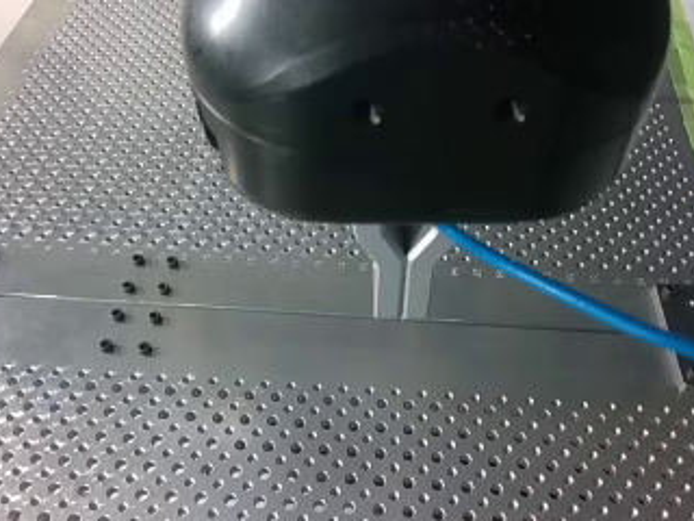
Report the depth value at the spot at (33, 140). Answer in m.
0.686
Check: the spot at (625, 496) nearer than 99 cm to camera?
yes
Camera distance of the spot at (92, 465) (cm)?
46.1
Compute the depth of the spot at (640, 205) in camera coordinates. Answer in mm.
631
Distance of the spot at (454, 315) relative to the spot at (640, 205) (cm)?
23.2
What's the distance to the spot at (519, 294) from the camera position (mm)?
560
